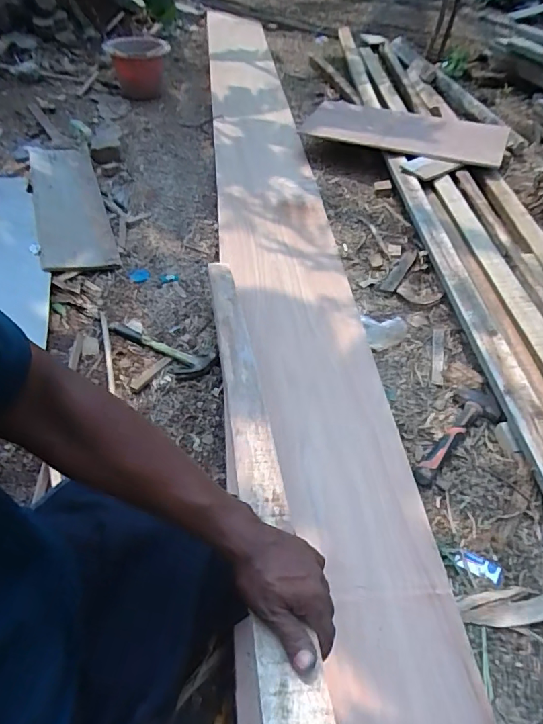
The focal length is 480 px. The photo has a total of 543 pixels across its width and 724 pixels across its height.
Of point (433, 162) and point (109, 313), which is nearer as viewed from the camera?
point (109, 313)

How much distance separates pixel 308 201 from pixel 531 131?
2.832 feet

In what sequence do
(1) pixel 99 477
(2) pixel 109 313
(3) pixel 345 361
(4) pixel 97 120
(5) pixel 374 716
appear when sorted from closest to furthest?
(1) pixel 99 477 < (5) pixel 374 716 < (3) pixel 345 361 < (2) pixel 109 313 < (4) pixel 97 120

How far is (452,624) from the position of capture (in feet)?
2.299

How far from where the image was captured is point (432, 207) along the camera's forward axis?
57.37 inches

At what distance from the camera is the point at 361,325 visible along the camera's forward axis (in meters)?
1.176

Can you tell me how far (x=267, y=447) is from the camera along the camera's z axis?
646 mm

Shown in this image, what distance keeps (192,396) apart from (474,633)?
2.174 ft

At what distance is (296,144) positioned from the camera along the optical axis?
1.972 meters

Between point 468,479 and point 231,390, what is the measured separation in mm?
491

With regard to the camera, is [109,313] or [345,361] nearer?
[345,361]

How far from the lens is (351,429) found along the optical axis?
0.950 metres

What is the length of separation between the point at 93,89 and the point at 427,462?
253.8 cm

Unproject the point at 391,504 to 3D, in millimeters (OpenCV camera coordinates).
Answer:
(209, 248, 829)

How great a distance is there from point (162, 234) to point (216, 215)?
0.632 ft

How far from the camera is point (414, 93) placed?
2.159 m

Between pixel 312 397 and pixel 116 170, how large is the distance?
131.0cm

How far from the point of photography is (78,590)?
0.439m

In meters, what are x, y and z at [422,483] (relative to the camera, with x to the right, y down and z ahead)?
(0.283, 0.227, 0.891)

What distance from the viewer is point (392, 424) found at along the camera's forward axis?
96.1 cm

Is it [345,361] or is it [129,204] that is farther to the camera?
[129,204]

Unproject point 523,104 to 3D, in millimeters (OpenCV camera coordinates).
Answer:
(1067, -1093, 2017)

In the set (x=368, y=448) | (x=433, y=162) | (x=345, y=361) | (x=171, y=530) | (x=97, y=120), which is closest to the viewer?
(x=171, y=530)
